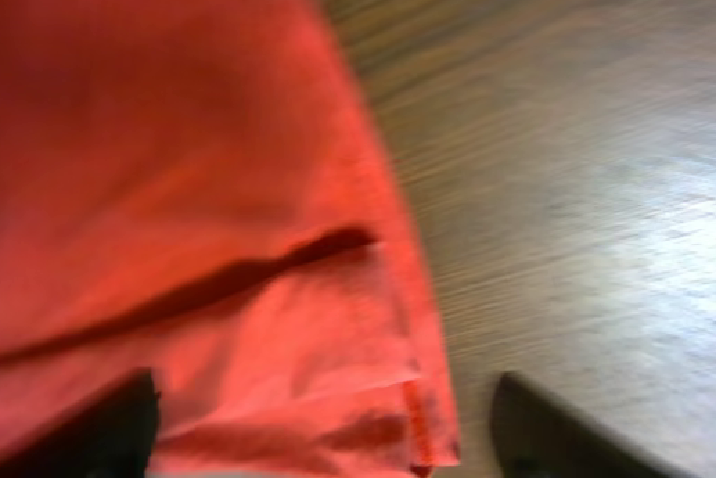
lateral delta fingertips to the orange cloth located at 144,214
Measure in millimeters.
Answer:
70 millimeters to the left
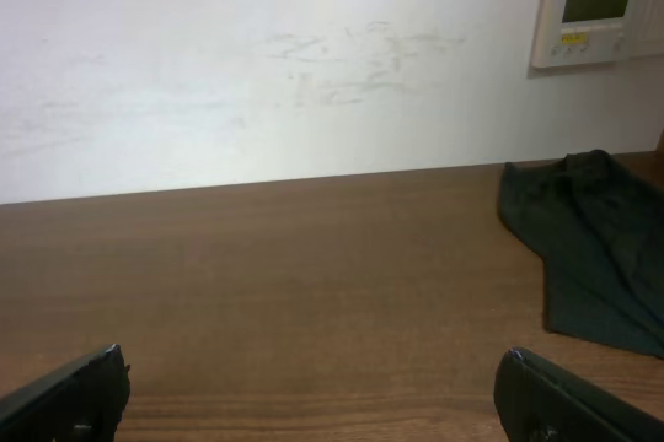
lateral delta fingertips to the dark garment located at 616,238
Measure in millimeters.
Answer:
311 millimeters to the right
